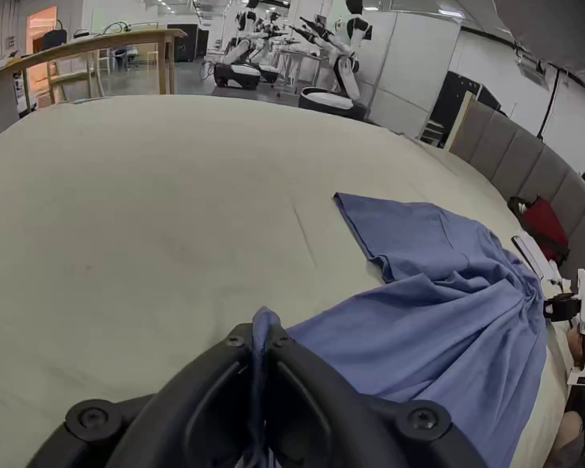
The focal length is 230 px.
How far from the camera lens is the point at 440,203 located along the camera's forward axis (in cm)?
44.9

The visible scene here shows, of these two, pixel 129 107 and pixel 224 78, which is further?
pixel 224 78

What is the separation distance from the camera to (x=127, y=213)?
8.07 inches

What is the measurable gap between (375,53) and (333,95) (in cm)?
147.3

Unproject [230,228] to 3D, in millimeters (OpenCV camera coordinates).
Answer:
(-64, -5, 232)

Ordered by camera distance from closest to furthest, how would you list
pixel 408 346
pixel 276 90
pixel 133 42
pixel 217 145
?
pixel 408 346, pixel 217 145, pixel 133 42, pixel 276 90

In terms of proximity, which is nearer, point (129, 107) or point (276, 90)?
point (129, 107)

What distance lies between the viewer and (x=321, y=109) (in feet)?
6.864

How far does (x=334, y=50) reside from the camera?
1783 mm

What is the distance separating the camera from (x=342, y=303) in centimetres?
18.2

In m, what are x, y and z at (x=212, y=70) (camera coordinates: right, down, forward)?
(-1.118, -2.483, 2.722)

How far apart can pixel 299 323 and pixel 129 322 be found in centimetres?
12.7

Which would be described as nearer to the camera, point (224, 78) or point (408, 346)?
point (408, 346)

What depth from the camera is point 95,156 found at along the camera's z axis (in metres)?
0.267

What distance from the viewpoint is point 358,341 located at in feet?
0.494

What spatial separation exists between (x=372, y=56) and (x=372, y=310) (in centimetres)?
376.2

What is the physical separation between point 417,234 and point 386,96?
3.177 m

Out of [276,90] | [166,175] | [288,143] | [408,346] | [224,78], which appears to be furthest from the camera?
[276,90]

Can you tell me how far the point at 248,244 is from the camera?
0.223 m

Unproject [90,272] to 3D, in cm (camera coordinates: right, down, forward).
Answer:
(-17.4, 3.6, 14.4)

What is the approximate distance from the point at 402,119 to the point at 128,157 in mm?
3109

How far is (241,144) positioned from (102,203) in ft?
0.869

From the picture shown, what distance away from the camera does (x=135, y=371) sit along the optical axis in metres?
0.109
